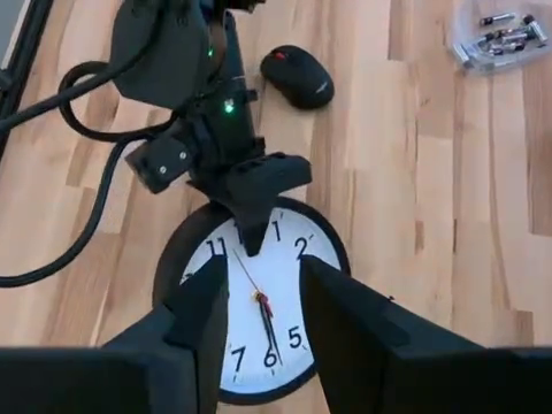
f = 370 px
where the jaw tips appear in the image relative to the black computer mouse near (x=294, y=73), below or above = below
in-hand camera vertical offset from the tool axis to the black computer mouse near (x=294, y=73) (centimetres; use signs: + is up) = 5.9
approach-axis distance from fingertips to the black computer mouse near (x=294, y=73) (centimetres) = 41.2
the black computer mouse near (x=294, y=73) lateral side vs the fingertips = right
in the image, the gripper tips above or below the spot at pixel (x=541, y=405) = above
